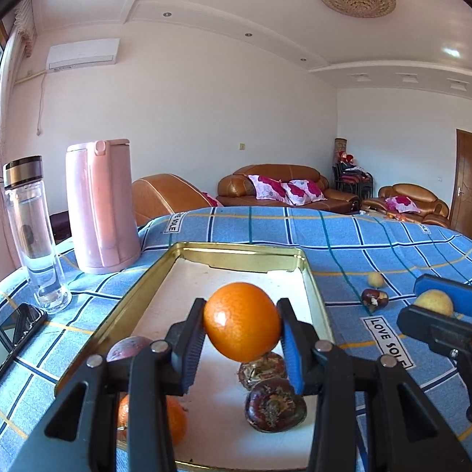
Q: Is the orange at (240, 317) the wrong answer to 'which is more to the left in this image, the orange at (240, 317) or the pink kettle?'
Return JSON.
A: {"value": "yes"}
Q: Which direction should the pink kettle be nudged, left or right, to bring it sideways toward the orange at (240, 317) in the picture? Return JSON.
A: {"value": "right"}
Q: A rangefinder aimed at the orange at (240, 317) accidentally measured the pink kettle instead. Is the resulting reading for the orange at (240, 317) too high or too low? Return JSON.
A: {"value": "too high"}
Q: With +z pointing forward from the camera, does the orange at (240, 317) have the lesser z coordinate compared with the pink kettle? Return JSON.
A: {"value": "yes"}
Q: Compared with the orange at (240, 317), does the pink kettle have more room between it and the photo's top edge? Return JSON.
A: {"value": "no"}
